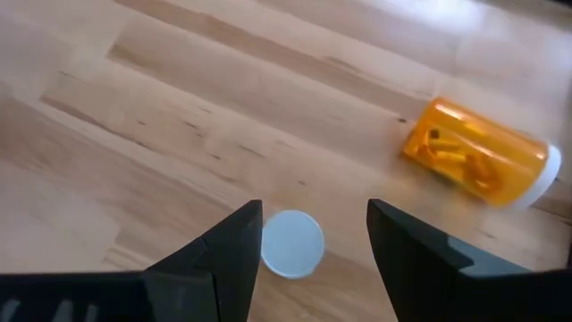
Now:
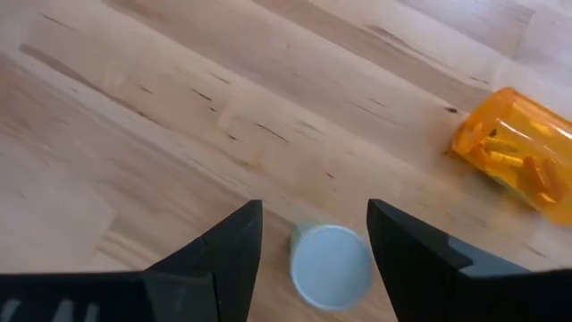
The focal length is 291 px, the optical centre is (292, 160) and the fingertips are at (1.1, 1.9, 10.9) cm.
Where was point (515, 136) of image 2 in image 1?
[455, 137]
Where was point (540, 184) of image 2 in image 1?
[482, 176]
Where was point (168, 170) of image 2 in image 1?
[164, 189]
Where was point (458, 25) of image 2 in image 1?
[401, 52]
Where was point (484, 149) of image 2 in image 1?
[430, 150]
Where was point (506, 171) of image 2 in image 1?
[452, 167]
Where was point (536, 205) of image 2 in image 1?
[481, 194]
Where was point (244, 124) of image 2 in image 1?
[227, 146]
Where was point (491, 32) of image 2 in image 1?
[429, 55]
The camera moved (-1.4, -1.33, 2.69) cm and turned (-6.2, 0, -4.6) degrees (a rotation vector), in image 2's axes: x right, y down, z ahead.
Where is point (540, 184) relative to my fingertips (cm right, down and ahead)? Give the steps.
In image 1: (482, 176)
Lens distortion: small
With the camera's turn undone = (482, 176) rotated by (6.2, 0, 4.6) degrees = (481, 160)
Disparity in x = 481 - 540 = -59 px
Pixels from centre = 481 - 292 = 189 px
Depth = (focal length * move right - pixels from centre * move ahead) / disparity = (291 * (-1.4) - 189 * 2.69) / (-59) = (-407.4 - 508.41) / (-59) = -915.81 / (-59) = 15.5 cm
Right of the camera: about 13.4 cm
Down from the camera: about 1.3 cm
Offset = (right, down, depth) - fingertips = (13.4, 1.3, 15.5) - (1.1, 1.9, 10.9) = (12.3, -0.6, 4.6) cm
Between the fingers? no
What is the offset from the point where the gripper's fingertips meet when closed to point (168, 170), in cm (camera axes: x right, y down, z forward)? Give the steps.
In image 1: (164, 189)
Lens distortion: small
With the camera's turn undone = (164, 189) rotated by (6.2, 0, 4.6) degrees = (164, 147)
Disparity in y = 147 - 170 = -23 px
Pixels from centre = 147 - 160 = -13 px
Depth = (focal length * move down - pixels from centre * move ahead) / disparity = (291 * (-1.33) - (-13) * 2.69) / (-23) = (-387.03 - (-34.97)) / (-23) = -352.06 / (-23) = 15.3 cm
Right of the camera = (x - centre x) * depth / focal length = (168 - 292) * 15.3 / 291 = -6.5 cm
Down from the camera = (y - centre y) * depth / focal length = (170 - 160) * 15.3 / 291 = 0.5 cm
Offset = (right, down, depth) - fingertips = (-6.5, 0.5, 15.3) - (1.1, 1.9, 10.9) = (-7.6, -1.4, 4.4) cm
Between the fingers? no
